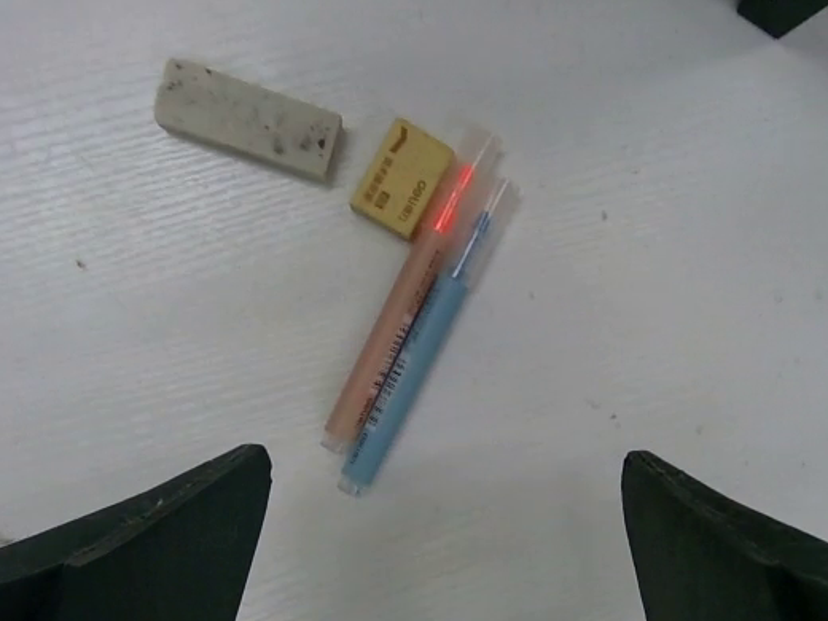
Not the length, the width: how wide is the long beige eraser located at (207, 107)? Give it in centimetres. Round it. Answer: Something like 2 centimetres.
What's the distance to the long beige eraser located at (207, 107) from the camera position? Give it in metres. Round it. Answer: That's 0.19 metres.
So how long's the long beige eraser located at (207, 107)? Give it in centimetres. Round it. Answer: Probably 5 centimetres.
